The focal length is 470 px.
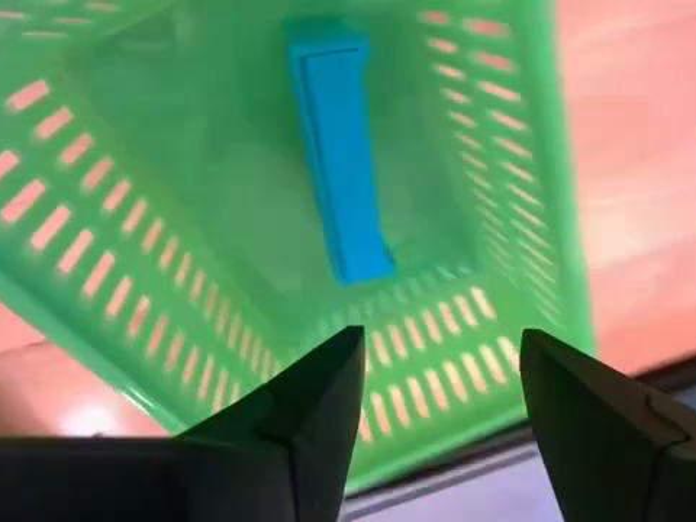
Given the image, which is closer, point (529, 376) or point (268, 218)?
point (529, 376)

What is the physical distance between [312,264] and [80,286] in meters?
0.075

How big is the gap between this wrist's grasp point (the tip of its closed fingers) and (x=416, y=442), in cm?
7.3

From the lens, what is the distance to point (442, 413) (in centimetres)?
16.8

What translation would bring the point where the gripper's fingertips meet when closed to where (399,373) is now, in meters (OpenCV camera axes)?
(-0.001, 0.024, 0.077)

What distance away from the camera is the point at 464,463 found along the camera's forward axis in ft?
0.857

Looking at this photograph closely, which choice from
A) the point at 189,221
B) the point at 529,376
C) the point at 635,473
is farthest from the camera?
the point at 189,221

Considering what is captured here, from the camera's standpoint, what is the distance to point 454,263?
0.607 ft

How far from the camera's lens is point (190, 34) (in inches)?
5.01

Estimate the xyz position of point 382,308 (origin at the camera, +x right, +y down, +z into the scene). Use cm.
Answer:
(1.4, 1.9, 19.2)

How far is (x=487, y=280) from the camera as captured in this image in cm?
18.8

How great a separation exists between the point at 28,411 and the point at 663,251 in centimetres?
27.9

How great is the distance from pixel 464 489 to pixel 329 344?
224 millimetres

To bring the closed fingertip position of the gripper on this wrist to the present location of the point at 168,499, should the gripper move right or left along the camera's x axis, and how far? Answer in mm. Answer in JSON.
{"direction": "left", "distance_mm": 35}

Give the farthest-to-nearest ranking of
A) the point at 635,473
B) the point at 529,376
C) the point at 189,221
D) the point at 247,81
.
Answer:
the point at 189,221, the point at 247,81, the point at 529,376, the point at 635,473

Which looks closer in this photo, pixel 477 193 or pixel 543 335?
pixel 543 335

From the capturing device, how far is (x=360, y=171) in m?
0.124

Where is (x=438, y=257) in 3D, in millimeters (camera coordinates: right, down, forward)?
(36, -1, 182)

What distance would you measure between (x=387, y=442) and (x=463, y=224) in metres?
0.085

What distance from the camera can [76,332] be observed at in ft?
0.375

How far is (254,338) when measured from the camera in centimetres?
18.1

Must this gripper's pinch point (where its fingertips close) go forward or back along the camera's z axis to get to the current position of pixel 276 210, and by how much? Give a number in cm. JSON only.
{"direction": "forward", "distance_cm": 5.3}

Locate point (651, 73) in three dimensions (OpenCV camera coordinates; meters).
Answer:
(0.106, -0.066, 0.153)

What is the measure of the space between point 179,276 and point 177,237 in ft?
0.041

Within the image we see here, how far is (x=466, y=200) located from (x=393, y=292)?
0.047 metres

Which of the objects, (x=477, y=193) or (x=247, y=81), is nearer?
(x=247, y=81)

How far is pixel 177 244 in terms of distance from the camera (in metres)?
0.155
